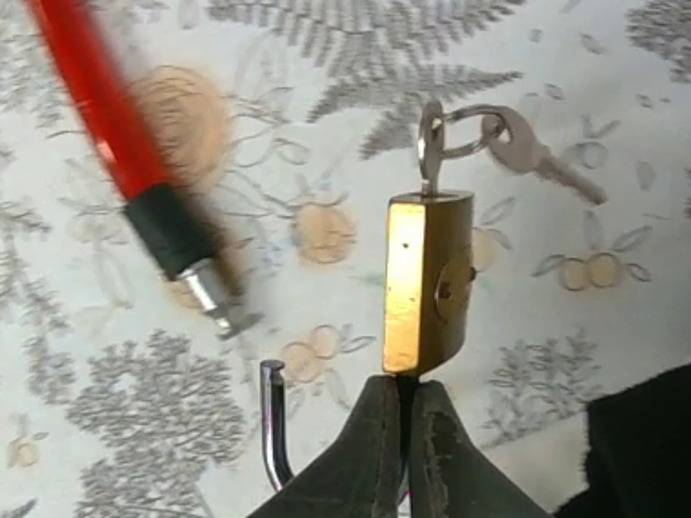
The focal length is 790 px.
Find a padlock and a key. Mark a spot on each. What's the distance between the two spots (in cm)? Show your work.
Padlock: at (430, 269), depth ≈ 13.9 cm
Key: at (520, 155), depth ≈ 21.6 cm
Gap in the image plane ≈ 4.4 cm
Depth gap = 21.6 − 13.9 = 7.7 cm
Straight-line distance = √(gap in the image plane² + depth gap²) = √(4.4² + 7.7²) = 8.9 cm
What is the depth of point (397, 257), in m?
0.14
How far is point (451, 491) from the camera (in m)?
0.09
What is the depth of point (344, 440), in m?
0.11
